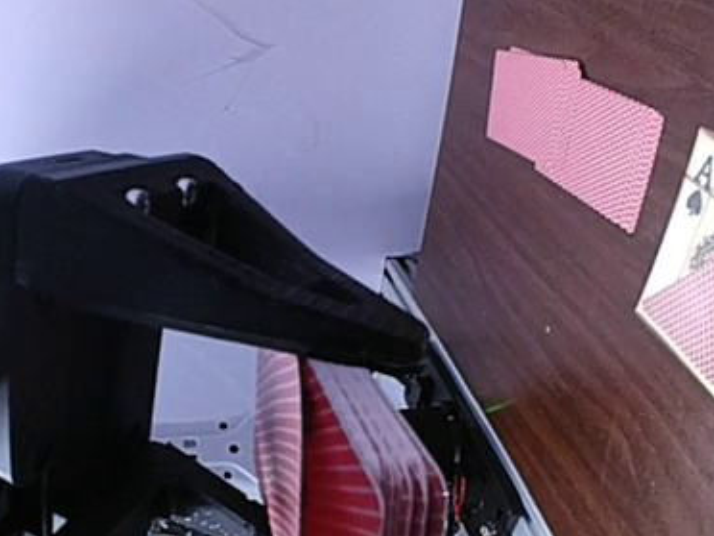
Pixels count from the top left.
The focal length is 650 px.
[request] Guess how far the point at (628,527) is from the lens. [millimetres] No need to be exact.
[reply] 309 millimeters
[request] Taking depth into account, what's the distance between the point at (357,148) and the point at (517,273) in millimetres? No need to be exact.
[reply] 227 millimeters
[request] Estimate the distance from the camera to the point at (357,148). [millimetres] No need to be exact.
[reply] 597 millimeters
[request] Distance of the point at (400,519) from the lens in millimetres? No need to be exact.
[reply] 88 millimeters
